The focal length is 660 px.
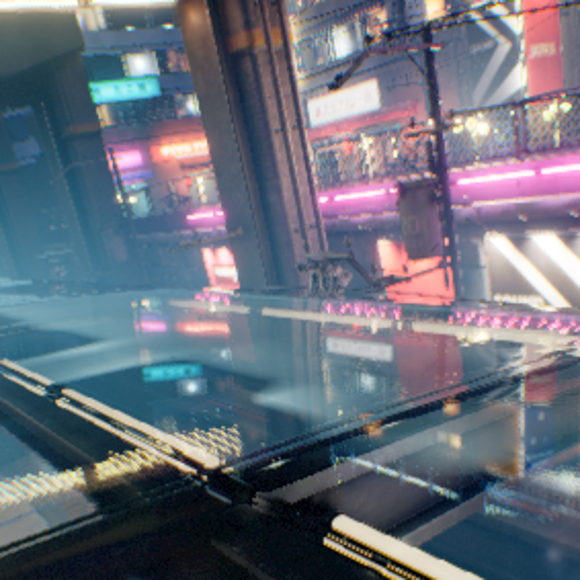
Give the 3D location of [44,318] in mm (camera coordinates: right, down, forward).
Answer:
(-3062, 428, 8349)

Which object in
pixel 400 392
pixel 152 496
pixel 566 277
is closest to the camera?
pixel 152 496

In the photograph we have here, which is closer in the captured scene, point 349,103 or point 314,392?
point 314,392

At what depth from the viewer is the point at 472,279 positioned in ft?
53.1

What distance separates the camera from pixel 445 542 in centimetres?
1466

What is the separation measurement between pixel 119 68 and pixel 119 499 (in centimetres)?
5080

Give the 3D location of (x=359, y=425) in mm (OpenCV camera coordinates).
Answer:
(237, 467, 2159)

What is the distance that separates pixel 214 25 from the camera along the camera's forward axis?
58.0ft

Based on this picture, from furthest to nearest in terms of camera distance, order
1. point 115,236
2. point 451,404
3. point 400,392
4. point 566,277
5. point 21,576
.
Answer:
point 115,236
point 400,392
point 566,277
point 451,404
point 21,576

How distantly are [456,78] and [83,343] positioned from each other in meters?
27.1

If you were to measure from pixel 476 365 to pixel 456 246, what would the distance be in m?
3.73

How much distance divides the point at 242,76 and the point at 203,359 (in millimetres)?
15063

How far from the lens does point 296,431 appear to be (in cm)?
1950

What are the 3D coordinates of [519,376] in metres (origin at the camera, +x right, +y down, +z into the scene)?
(0.93, 0.36, 2.59)

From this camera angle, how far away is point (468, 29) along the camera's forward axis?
30.6 m

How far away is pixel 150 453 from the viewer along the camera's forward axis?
231cm

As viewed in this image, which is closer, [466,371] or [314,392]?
[466,371]

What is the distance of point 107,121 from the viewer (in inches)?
1927

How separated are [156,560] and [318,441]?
0.69m

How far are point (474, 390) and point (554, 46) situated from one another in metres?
31.6

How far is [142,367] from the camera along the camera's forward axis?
30441 millimetres

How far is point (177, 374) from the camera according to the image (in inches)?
1206

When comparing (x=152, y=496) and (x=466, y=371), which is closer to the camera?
(x=152, y=496)
